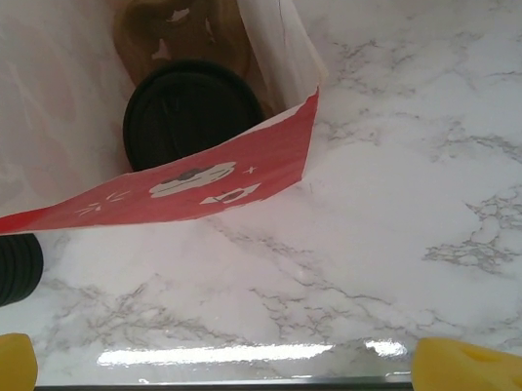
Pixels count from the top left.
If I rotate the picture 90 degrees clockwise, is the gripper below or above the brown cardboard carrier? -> Below.
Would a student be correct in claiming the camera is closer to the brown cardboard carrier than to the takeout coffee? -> No.
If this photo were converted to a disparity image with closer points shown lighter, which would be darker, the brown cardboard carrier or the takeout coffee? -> The brown cardboard carrier.
